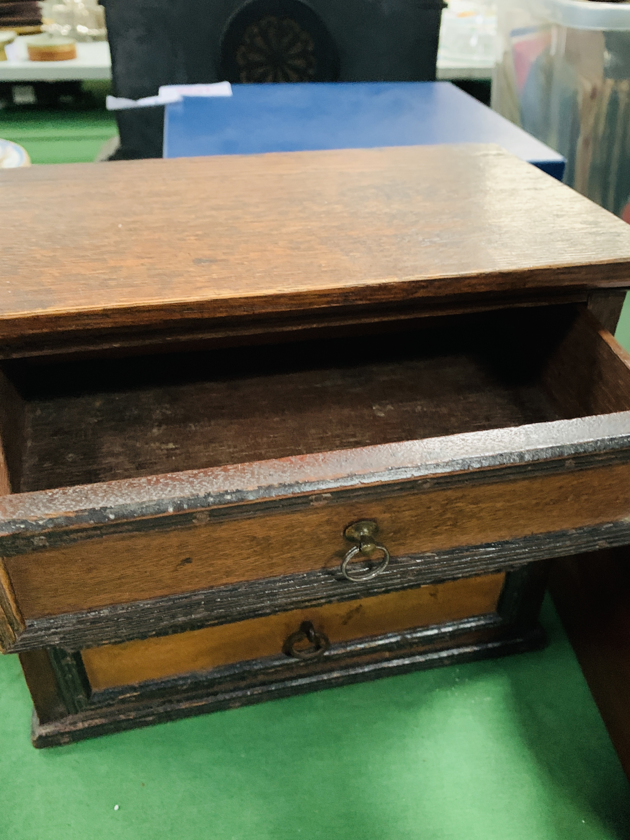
Question: Please tell me the depth of the dark carved trim at [275, 689] as seen from the camera.
Answer: 25.4 in

Question: How far is the lower drawer front at [283, 626] away from point [57, 285]?
Answer: 10.9 in

Question: What distance is the brass knob at [364, 548] from the camera at?
Answer: 18.9 in

Question: Checking: how far is the yellow round object at [50, 48] from my camera right now?
Answer: 58.0 in

Question: Tell me which of point [443, 415] and point [140, 21] sits nearer to the lens.
Answer: point [443, 415]

